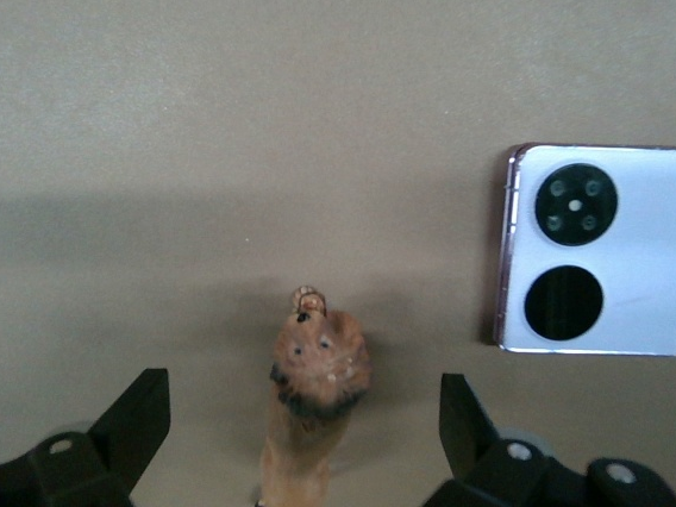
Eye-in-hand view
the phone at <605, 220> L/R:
Right.
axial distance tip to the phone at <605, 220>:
19 mm.
